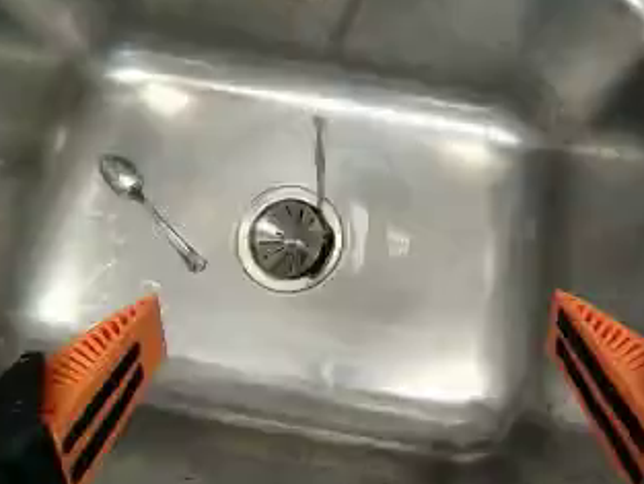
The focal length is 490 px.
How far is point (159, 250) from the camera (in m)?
0.519
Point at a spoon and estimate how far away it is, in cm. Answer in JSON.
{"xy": [120, 174], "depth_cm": 52.2}
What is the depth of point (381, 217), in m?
0.530
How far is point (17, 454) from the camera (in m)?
0.108
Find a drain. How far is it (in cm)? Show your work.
Location: (289, 233)
Edges: (237, 239), (340, 239)
Apparent size = 340 − 237 = 103 px
Real size ≈ 11.0 cm
Distance from the camera = focal length × real size / apparent size = 490 × 11.0 / 103 = 52.3 cm
